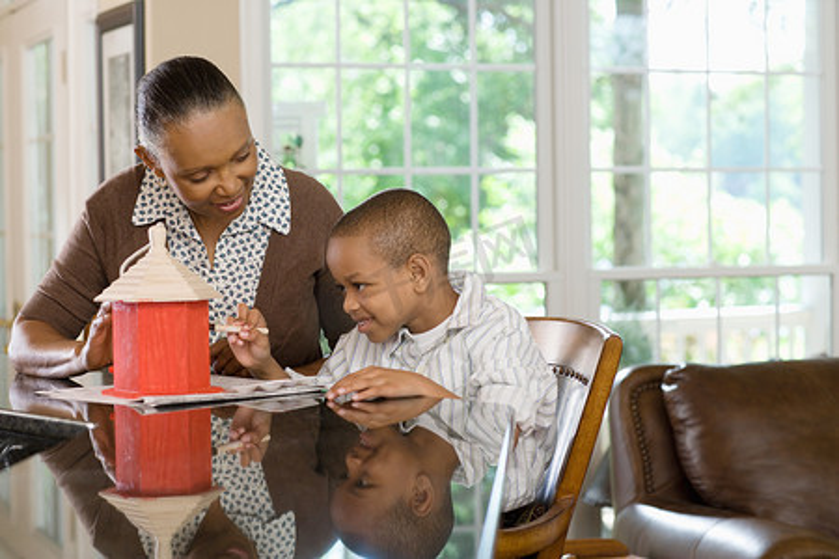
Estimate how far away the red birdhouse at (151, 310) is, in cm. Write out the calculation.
Endpoints: (158, 223), (158, 396)
True size: about 22.0 cm
Apparent size = 396 - 223 = 173 px
Focal length: about 1110 px
Depth = focal length * true size / apparent size = 1110 * 22.0 / 173 = 141.2 cm
